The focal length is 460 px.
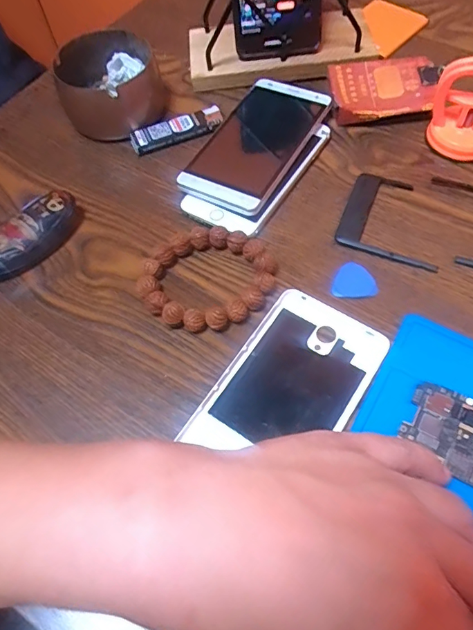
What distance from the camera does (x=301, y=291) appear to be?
30.9cm

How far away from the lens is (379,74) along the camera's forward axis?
1.302 ft

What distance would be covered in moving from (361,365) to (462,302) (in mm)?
84

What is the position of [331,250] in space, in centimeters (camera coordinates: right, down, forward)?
(6.9, -4.7, 33.4)

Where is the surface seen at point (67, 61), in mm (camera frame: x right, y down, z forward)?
(-145, -217, 394)

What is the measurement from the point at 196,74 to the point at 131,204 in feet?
0.482

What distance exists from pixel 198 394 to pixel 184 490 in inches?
4.76

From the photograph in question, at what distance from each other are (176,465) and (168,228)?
0.712ft

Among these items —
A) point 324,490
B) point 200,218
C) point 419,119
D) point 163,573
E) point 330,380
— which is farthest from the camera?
point 419,119

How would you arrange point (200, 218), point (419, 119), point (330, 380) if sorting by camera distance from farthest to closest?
1. point (419, 119)
2. point (200, 218)
3. point (330, 380)

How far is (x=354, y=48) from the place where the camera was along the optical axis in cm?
41.8

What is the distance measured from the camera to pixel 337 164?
372mm

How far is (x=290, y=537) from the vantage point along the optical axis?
0.515ft

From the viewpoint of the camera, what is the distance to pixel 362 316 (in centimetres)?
30.2

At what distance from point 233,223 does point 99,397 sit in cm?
15.4

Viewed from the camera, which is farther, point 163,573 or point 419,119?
point 419,119

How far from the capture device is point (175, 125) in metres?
0.391

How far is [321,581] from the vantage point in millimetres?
154

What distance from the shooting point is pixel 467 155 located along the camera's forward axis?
36.6cm

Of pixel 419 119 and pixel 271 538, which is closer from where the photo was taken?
pixel 271 538

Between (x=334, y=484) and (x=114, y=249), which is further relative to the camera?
(x=114, y=249)

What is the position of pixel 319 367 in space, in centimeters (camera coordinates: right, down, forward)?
(5.2, 3.3, 28.7)

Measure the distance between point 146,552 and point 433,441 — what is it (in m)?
0.176
